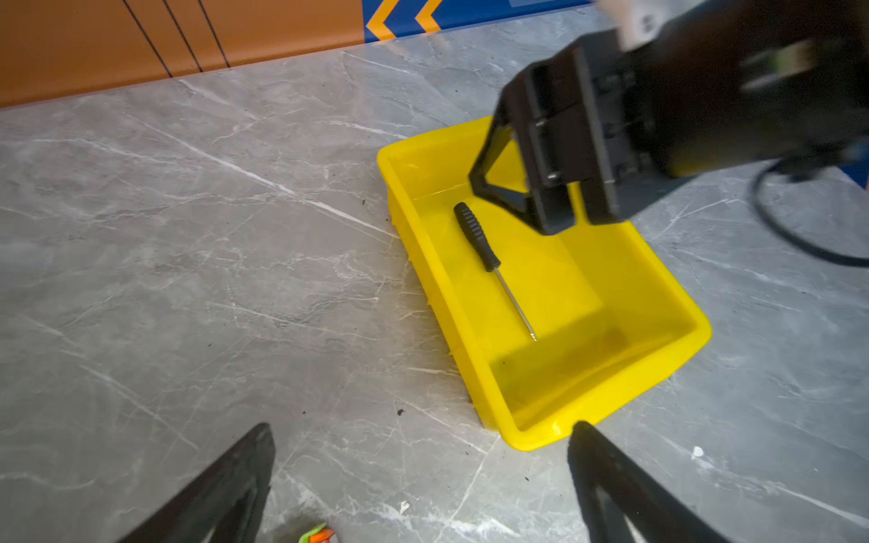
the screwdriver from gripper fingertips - 226 millimeters
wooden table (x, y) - Can't see any wooden table
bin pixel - (578, 291)
